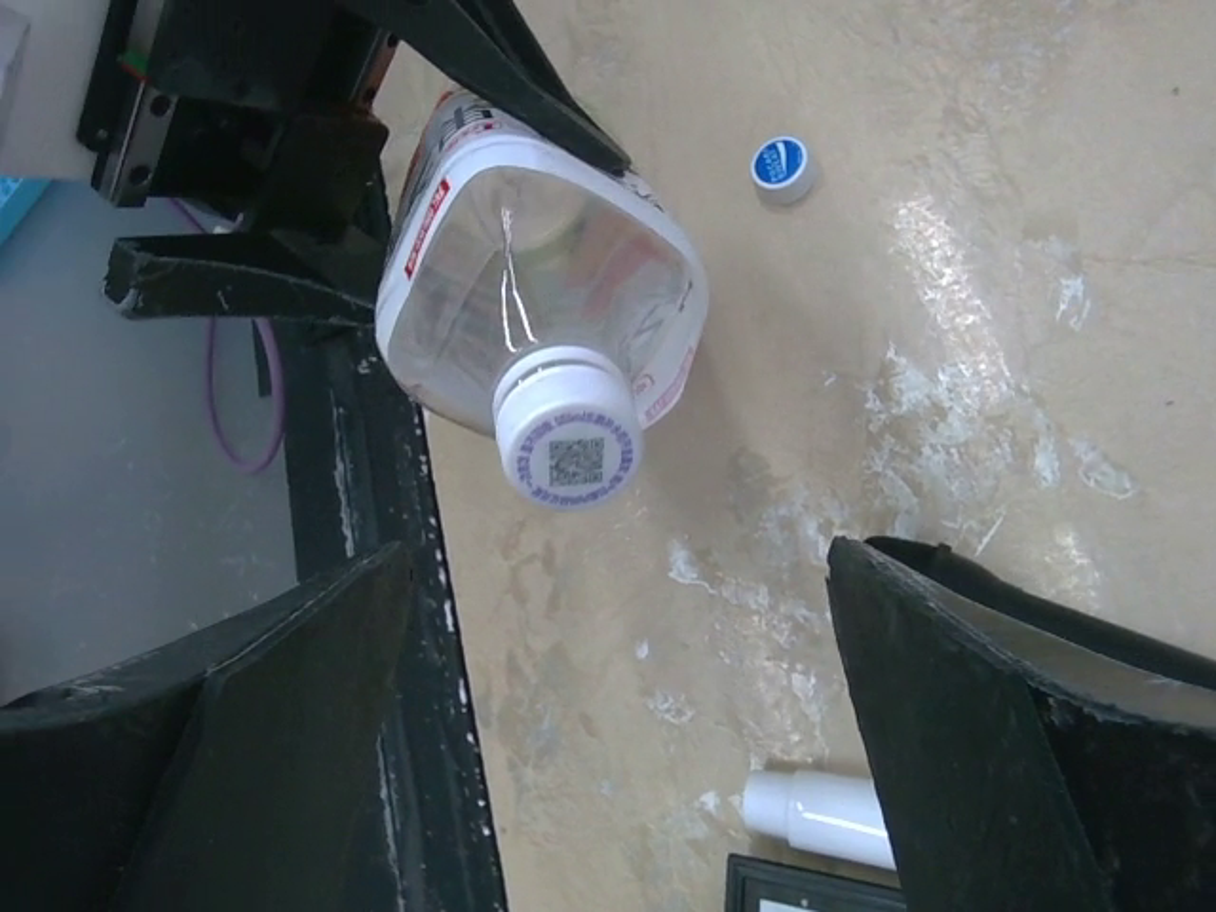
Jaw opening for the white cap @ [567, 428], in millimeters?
Roughly 28 millimeters
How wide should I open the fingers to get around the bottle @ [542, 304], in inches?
Roughly 3.5 inches
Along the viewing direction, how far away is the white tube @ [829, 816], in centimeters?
Roughly 30.0 centimeters
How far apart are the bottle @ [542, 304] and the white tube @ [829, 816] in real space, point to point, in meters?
Roughly 0.243 meters
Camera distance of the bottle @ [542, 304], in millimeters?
Roughly 169 millimeters
